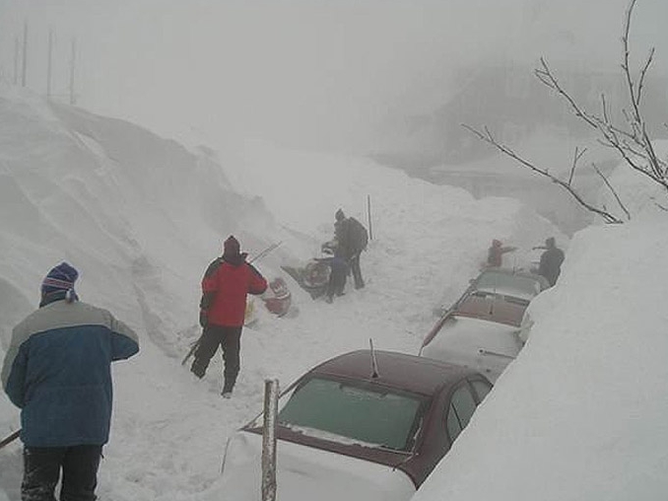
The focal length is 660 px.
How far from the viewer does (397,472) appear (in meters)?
4.32

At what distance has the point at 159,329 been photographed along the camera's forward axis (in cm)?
832

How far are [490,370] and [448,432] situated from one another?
2702mm

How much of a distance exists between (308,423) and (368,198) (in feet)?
42.1

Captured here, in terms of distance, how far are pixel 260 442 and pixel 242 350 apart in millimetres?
4526

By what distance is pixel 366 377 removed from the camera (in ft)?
17.7

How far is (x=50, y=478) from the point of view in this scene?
402 centimetres

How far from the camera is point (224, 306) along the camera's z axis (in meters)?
7.35

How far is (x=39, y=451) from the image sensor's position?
13.0ft

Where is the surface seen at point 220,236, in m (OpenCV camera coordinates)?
(-2.14, -0.27, 12.36)

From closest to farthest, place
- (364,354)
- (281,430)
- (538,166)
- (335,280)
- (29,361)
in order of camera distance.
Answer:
(29,361), (281,430), (364,354), (335,280), (538,166)

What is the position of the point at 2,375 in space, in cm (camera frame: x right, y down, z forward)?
(-202, 76, 399)

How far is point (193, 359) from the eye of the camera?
7947mm

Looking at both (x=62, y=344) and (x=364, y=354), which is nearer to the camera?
(x=62, y=344)

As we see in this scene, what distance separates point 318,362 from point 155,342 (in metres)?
2.48

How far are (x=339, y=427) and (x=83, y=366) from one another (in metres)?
1.90

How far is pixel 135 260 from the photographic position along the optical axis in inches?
363

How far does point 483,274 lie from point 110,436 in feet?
24.6

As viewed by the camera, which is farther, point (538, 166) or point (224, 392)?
point (538, 166)

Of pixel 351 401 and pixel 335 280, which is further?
pixel 335 280

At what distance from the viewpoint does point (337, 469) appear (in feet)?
14.0

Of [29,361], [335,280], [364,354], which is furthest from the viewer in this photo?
[335,280]

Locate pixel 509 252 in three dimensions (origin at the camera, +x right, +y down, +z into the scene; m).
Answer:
(4.32, 0.06, 16.11)
